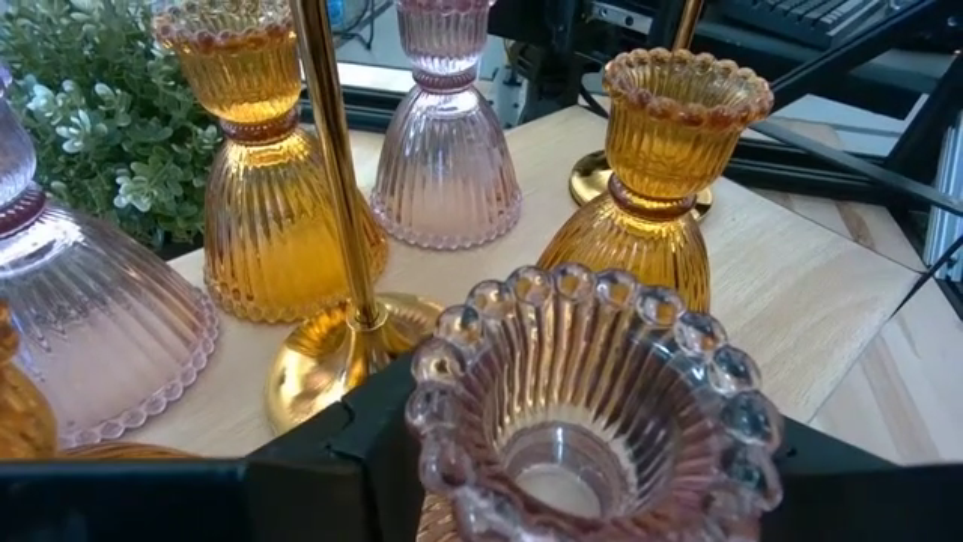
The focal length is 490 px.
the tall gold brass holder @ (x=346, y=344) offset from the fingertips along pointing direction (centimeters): 2.9
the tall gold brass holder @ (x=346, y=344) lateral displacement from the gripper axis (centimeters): left 5.0
